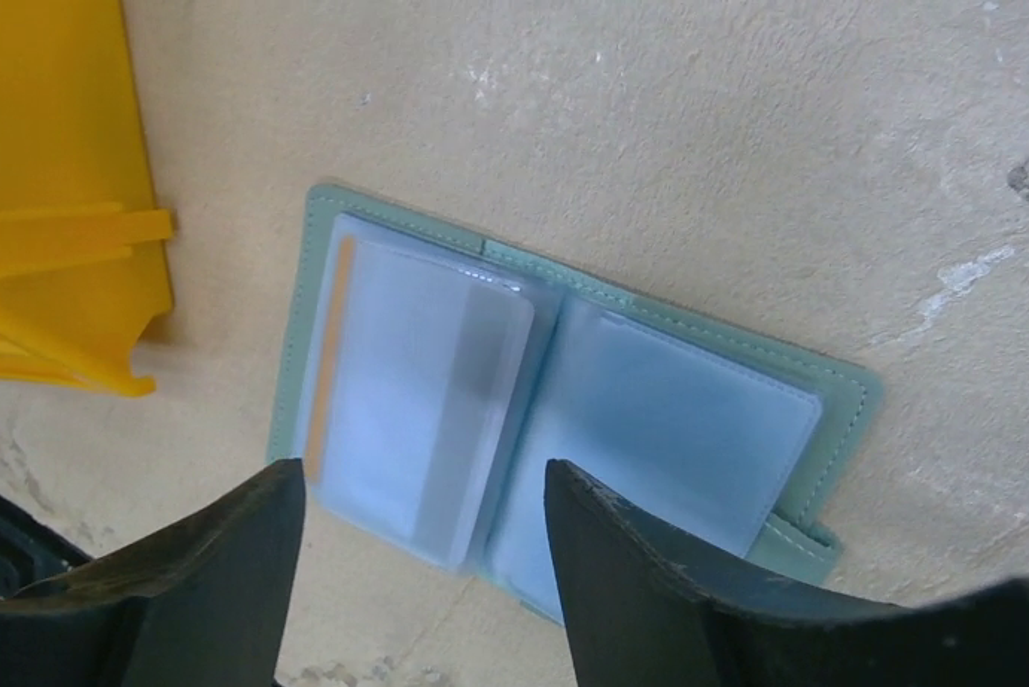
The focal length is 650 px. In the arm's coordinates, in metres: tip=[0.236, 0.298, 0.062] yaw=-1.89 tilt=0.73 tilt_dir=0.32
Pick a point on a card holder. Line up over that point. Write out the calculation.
Card holder: pixel (477, 364)
Spot straight below the gripper: (491, 427)
Gap right in the image ≈ -0.004 m
Gap up in the image ≈ 0.018 m
Image right, in the arm's axes = (cos(yaw), sin(yaw)) = (cos(-1.89), sin(-1.89)) = (-0.314, -0.949)
Image up, in the arm's axes = (-sin(yaw), cos(yaw)) = (0.949, -0.314)
Move = gap right × image right + gap up × image up = -0.004 × (-0.314, -0.949) + 0.018 × (0.949, -0.314) = (0.018, -0.002) m
Goal = tip + move = (0.236, 0.298) + (0.018, -0.002) = (0.254, 0.296) m
Distance to move = √(0.018² + (-0.002)²) = 0.018 m
Lined up already (within 0.02 m)? 0.018 < 0.02, so yes
